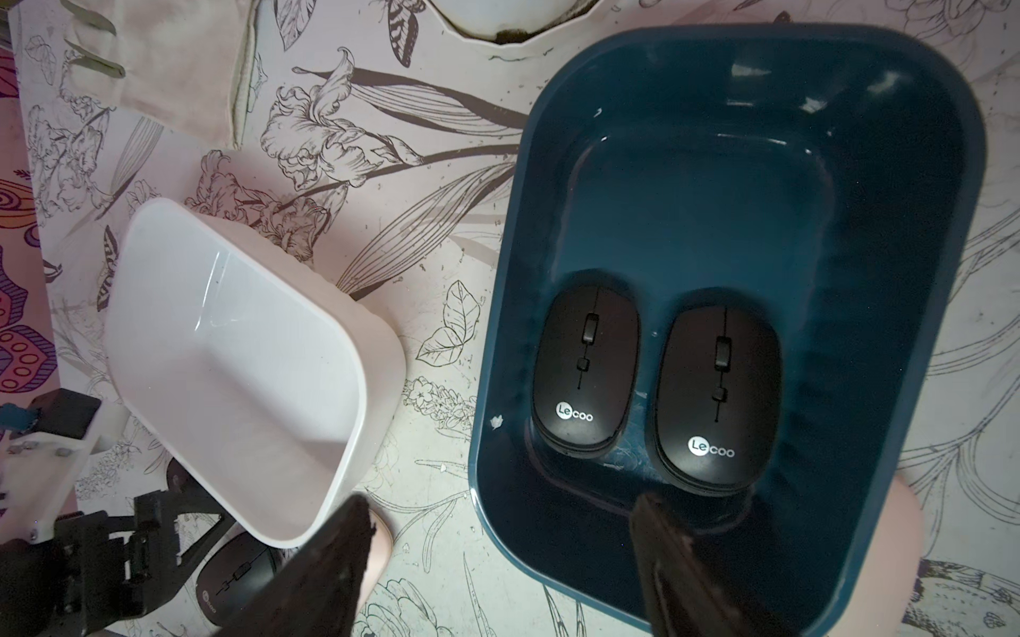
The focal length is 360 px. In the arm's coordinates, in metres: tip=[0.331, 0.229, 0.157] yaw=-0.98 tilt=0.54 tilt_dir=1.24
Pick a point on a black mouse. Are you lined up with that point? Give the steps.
Black mouse: pixel (586, 363)
Spot straight below the gripper: (572, 401)
Gap right in the picture ≈ 0.008 m
Gap up in the picture ≈ 0.020 m
Picture right, in the arm's axes = (cos(yaw), sin(yaw)) = (cos(-0.98), sin(-0.98)) = (0.557, -0.830)
Picture up, in the arm's axes = (-sin(yaw), cos(yaw)) = (0.830, 0.557)
Move = gap right · picture right + gap up · picture up = 0.008 · (0.557, -0.830) + 0.020 · (0.830, 0.557) = (0.021, 0.005) m
New position = tip + move = (0.331, 0.229) + (0.021, 0.005) = (0.352, 0.234) m
Length of the move = √(0.021² + 0.005²) = 0.022 m
Lined up (within 0.02 m)? 0.022 ≥ 0.02, so no
